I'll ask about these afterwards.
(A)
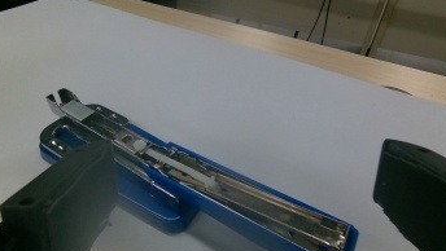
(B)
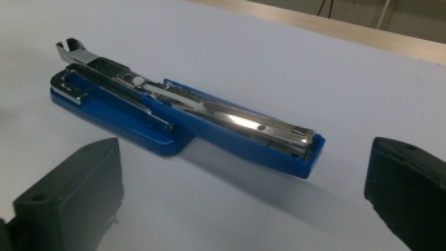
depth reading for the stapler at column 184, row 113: 169mm
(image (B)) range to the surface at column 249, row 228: 148mm
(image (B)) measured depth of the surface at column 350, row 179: 172mm
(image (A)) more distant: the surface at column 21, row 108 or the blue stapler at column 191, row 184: the surface at column 21, row 108
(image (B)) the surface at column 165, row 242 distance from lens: 143mm
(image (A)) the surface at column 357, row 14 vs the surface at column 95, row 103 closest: the surface at column 95, row 103
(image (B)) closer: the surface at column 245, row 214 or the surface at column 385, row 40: the surface at column 245, row 214
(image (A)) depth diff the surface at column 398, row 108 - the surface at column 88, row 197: 184mm
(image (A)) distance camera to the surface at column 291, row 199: 141mm
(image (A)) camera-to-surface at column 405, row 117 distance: 245mm
